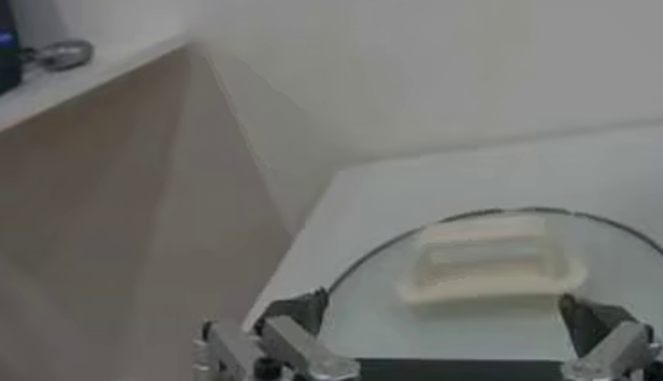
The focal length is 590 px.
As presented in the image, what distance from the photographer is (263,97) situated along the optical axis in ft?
2.560

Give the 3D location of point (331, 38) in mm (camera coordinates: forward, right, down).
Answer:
(722, 2, -184)

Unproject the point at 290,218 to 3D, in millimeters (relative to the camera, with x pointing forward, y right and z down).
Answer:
(844, -54, 38)

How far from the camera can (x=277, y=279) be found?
0.567 m

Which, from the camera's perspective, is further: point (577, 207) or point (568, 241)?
point (577, 207)

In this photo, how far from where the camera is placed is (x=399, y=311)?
457 mm

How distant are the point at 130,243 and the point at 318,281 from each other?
1.624 feet

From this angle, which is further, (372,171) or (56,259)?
(56,259)

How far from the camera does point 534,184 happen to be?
1.933 ft

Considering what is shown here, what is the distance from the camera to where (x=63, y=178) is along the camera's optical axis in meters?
0.924

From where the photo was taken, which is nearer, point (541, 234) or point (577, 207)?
point (541, 234)

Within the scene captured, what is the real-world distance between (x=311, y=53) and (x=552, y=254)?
438 mm

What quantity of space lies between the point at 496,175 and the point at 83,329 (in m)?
0.755

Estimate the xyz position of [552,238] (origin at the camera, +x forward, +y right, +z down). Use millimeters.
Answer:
(401, 156, 34)

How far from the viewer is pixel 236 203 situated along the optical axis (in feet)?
2.818

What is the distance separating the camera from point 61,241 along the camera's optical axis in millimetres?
977

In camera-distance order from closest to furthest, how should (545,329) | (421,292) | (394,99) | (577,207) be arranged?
(545,329) → (421,292) → (577,207) → (394,99)

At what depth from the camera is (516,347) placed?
0.387m

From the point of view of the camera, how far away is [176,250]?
3.025 ft

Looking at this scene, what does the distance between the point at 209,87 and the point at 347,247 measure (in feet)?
1.093

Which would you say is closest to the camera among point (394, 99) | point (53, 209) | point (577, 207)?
point (577, 207)

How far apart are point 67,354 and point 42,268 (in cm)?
17.0

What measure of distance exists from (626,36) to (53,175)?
805mm
